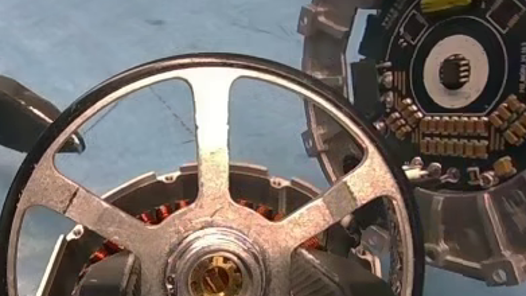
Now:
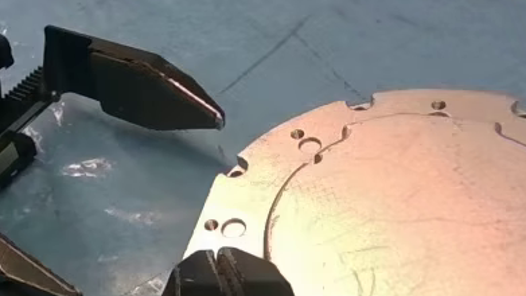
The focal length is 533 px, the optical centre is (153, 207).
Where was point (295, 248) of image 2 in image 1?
hidden
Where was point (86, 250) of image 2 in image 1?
out of view
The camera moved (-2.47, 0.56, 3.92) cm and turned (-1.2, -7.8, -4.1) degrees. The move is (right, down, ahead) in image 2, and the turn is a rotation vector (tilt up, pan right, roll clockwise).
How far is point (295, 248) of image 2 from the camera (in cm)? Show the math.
In image 1: hidden, so can't triangulate
Depth ≈ 11.2 cm
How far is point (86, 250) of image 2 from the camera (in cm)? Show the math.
In image 1: out of view, so can't triangulate
Depth ≈ 17.5 cm
